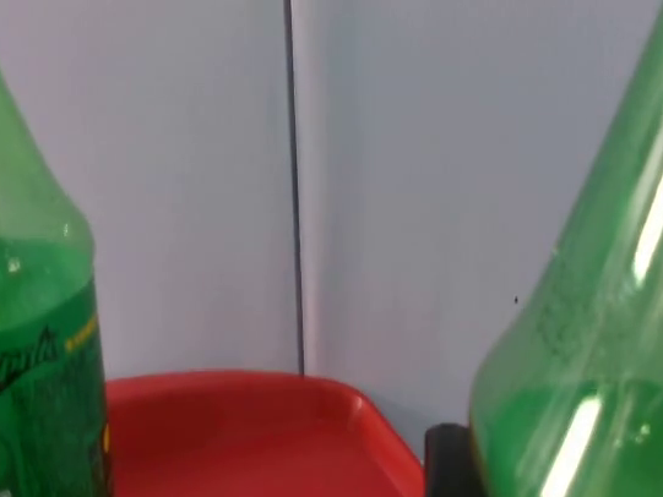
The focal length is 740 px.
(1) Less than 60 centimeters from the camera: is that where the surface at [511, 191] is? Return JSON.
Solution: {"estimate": true}
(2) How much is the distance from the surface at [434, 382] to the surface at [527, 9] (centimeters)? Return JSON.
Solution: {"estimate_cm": 18.0}
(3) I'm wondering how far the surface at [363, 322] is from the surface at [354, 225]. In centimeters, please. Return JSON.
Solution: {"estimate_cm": 5.1}
